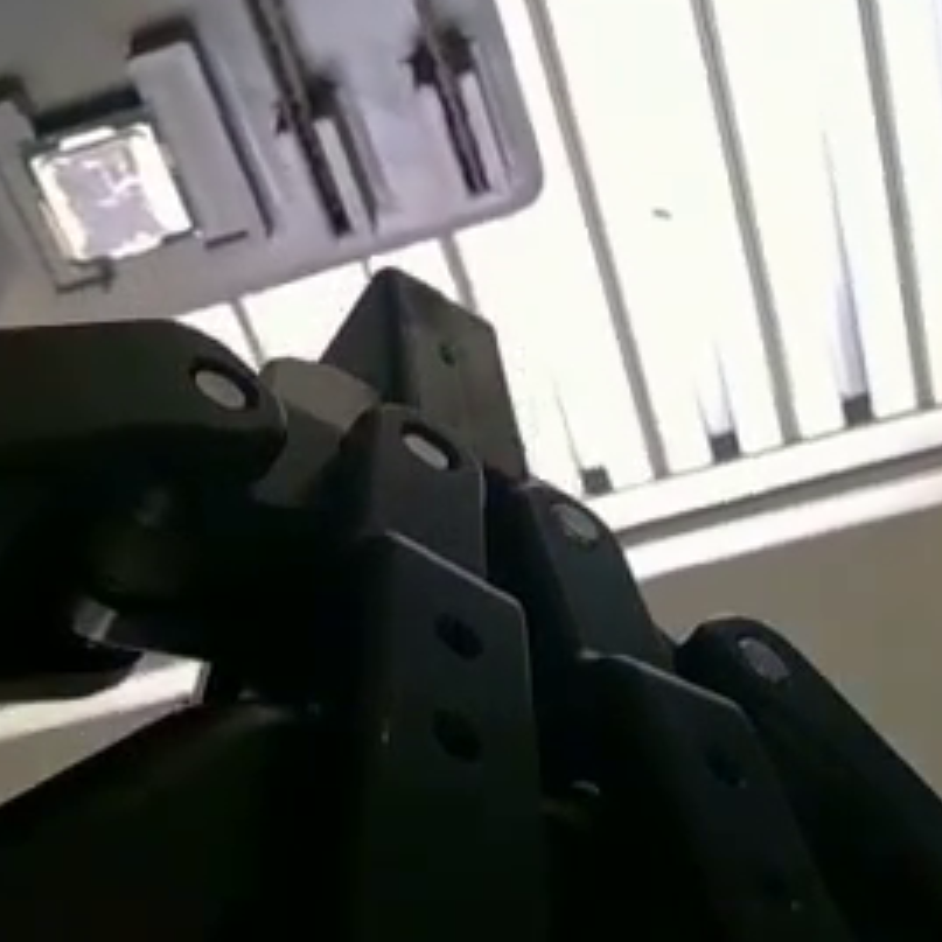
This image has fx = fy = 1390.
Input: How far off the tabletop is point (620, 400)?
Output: 0.0 cm
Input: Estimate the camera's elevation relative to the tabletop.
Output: 34.9 cm
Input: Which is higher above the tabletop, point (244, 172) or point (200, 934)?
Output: Point (200, 934)
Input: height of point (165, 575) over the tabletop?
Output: 26.4 cm
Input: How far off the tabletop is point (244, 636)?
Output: 26.4 cm
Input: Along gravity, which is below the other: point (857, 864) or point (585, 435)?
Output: Point (585, 435)
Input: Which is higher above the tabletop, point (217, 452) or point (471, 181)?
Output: Point (217, 452)
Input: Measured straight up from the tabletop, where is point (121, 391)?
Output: 25.9 cm
